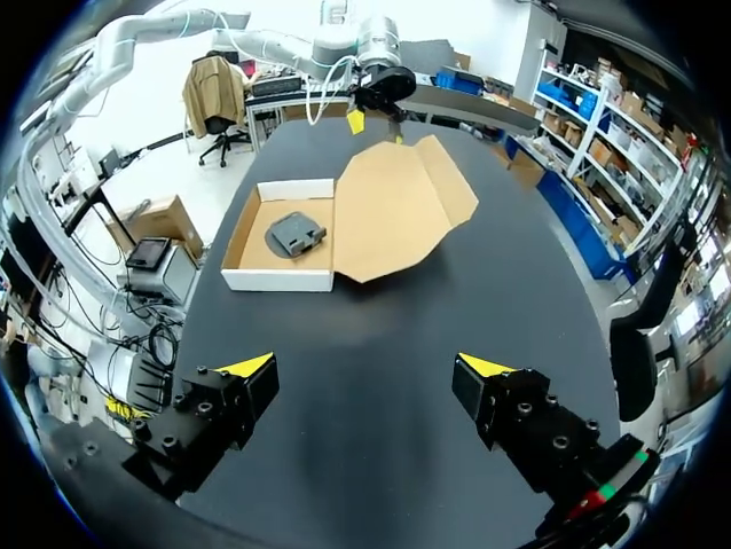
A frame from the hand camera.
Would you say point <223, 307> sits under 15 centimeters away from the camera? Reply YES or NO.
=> NO.
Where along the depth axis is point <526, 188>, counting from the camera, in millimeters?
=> Around 1582 millimeters.
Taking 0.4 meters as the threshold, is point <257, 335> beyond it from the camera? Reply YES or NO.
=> NO.
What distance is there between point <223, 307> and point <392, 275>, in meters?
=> Around 0.232 meters.
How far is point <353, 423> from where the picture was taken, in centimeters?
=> Around 21.3 centimeters.
